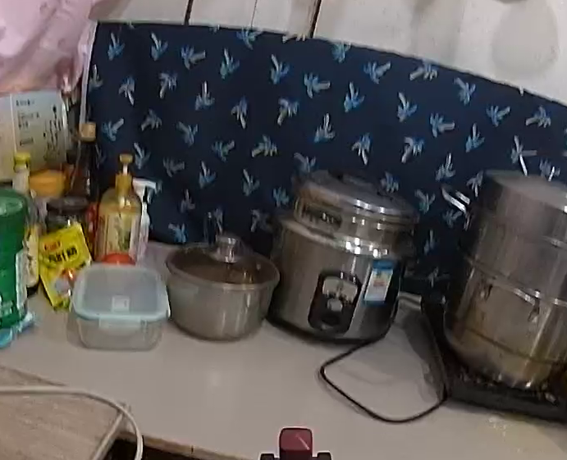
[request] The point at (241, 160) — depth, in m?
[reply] Roughly 1.092 m.
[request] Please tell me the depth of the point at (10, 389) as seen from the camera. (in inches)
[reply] Roughly 20.6 in.
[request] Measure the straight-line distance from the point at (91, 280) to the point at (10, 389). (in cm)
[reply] Roughly 27.2 cm.
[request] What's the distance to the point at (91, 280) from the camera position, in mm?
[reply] Roughly 774 mm.
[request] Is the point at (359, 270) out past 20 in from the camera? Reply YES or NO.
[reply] YES.
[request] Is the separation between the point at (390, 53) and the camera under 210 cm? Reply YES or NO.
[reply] YES.
